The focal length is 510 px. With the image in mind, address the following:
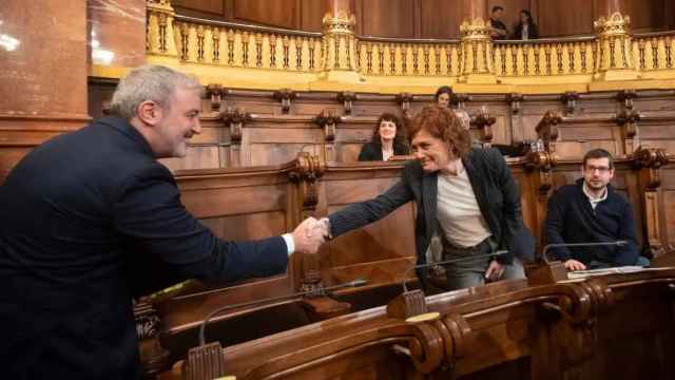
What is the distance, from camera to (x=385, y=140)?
3582 millimetres

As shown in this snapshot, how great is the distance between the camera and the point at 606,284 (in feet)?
4.47

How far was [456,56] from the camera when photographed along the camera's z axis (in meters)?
7.02

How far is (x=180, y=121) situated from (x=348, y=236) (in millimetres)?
1285

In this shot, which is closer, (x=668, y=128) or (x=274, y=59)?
(x=668, y=128)

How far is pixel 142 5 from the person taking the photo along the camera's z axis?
3279 mm

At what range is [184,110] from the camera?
3.83ft

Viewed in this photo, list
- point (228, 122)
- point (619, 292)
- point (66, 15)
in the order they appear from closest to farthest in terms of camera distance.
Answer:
point (619, 292)
point (66, 15)
point (228, 122)

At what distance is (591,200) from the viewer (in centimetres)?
249

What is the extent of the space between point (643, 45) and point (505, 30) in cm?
184

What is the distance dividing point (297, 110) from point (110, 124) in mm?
4346

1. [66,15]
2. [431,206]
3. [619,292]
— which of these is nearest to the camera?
[619,292]

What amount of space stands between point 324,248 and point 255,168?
1.56 feet

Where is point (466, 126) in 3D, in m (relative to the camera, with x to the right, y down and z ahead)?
(0.55, -0.27, 2.17)

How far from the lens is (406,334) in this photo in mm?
1009

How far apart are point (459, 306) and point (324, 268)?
1.16 meters

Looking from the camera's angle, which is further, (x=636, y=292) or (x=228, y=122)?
(x=228, y=122)

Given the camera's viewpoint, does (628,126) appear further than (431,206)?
Yes

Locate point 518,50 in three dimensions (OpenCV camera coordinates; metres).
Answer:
(2.55, -1.97, 7.23)

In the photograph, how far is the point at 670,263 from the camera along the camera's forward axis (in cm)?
154

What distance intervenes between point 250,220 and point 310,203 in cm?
27

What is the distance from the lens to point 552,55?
718 cm

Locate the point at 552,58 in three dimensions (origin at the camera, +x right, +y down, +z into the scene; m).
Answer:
(3.01, -1.84, 7.18)
